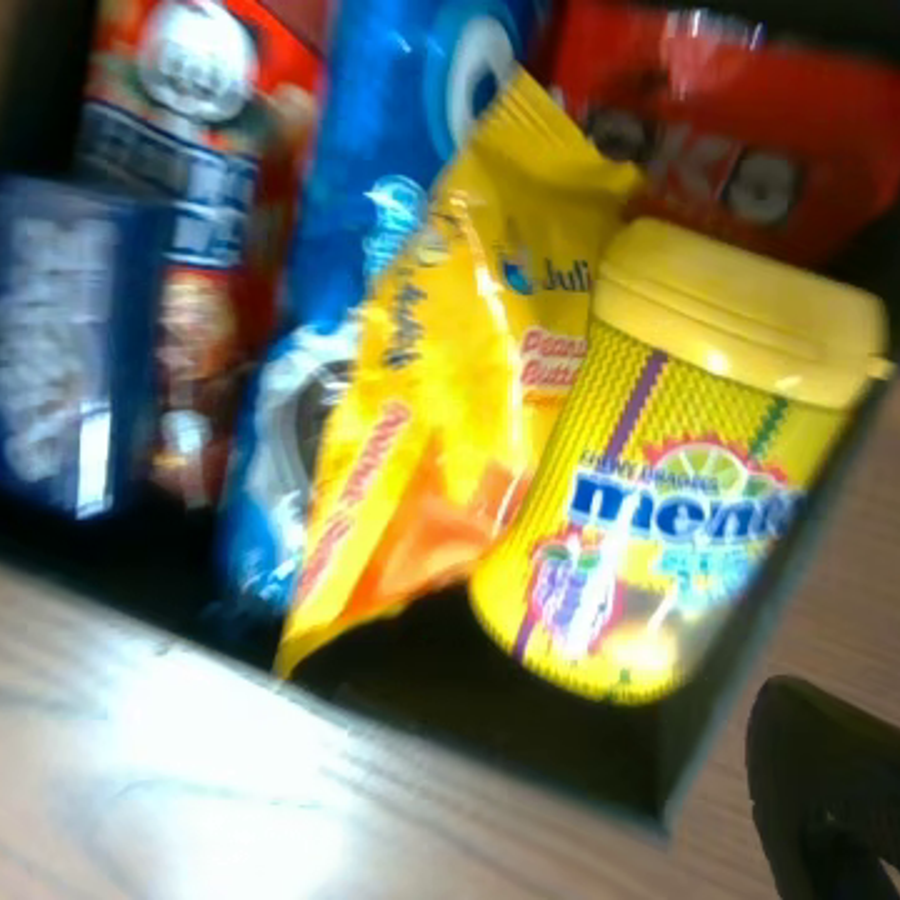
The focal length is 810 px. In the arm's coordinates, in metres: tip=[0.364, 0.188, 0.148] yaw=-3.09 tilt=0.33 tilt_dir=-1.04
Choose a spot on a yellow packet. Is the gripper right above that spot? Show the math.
Yellow packet: pixel (421, 428)
Where the gripper would land: (396, 567)
Offset right in the image ≈ 0.004 m
Offset up in the image ≈ 0.029 m
Image right, in the arm's axes = (cos(yaw), sin(yaw)) = (cos(-3.09), sin(-3.09)) = (-0.999, -0.052)
Image up, in the arm's axes = (-sin(yaw), cos(yaw)) = (0.052, -0.999)
Move = offset right * image right + offset up * image up = 0.004 * (-0.999, -0.052) + 0.029 * (0.052, -0.999) = (-0.002, -0.029) m
New position = tip + move = (0.364, 0.188) + (-0.002, -0.029) = (0.362, 0.159) m
Distance to move = sqrt((-0.002)^2 + (-0.029)^2) = 0.029 m
Lined up (within 0.02 m)? 0.029 >= 0.02, so no
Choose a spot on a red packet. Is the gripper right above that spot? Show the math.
Red packet: pixel (723, 126)
Where the gripper would land: (396, 567)
Offset right in the image ≈ 0.068 m
Offset up in the image ≈ 0.094 m
Image right, in the arm's axes = (cos(yaw), sin(yaw)) = (cos(-3.09), sin(-3.09)) = (-0.999, -0.052)
Image up, in the arm's axes = (-sin(yaw), cos(yaw)) = (0.052, -0.999)
Move = offset right * image right + offset up * image up = 0.068 * (-0.999, -0.052) + 0.094 * (0.052, -0.999) = (-0.063, -0.097) m
New position = tip + move = (0.364, 0.188) + (-0.063, -0.097) = (0.301, 0.091) m
Distance to move = sqrt((-0.063)^2 + (-0.097)^2) = 0.116 m
Lined up (within 0.02 m)? 0.116 >= 0.02, so no
